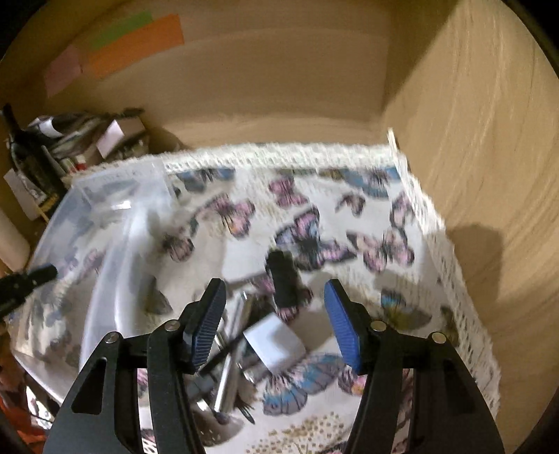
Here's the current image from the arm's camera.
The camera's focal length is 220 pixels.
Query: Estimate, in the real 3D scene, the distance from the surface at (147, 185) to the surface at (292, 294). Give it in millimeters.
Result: Around 199 millimeters.
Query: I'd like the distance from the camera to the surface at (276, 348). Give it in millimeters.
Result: Around 125 millimeters.
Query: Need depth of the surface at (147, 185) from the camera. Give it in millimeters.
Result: Around 218 millimeters.
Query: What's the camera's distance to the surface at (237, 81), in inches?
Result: Around 10.7 inches.
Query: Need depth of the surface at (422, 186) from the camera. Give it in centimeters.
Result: Around 20.2 centimeters.
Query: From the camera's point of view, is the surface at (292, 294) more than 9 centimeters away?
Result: Yes.
